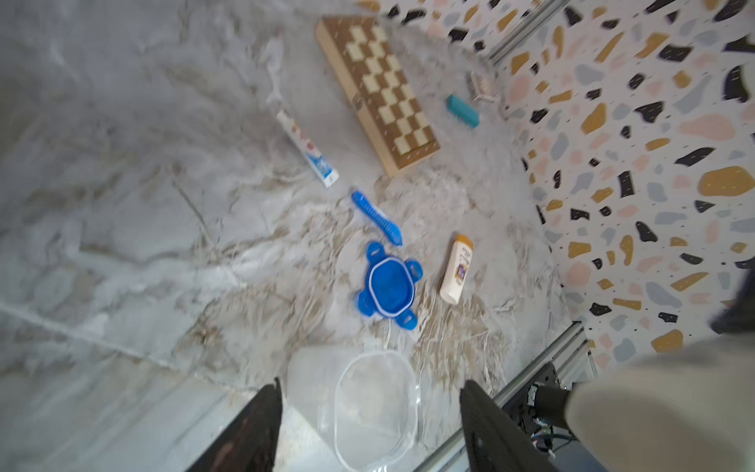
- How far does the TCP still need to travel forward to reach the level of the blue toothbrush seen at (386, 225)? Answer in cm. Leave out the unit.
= 31.3
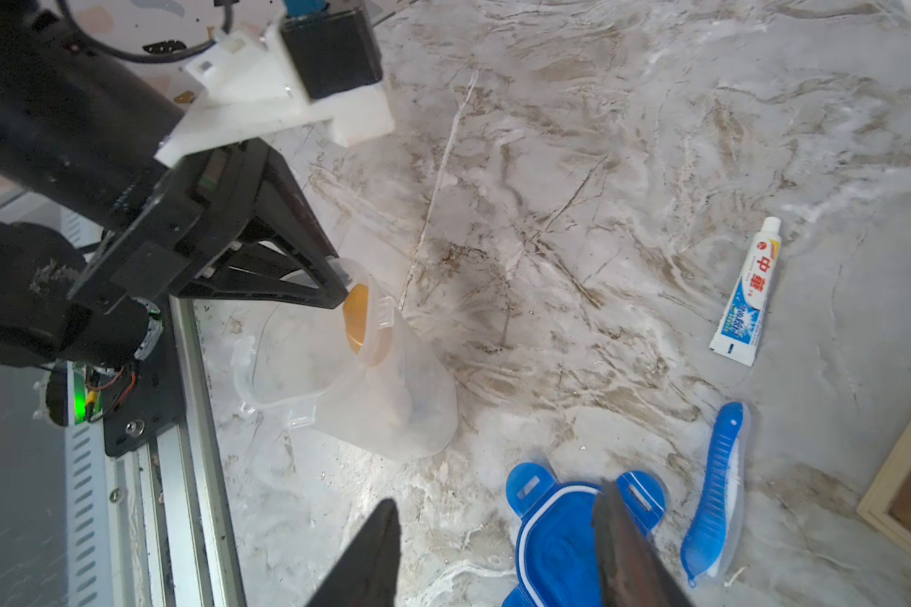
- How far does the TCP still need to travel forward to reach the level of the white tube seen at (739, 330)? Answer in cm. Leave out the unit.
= 19.3
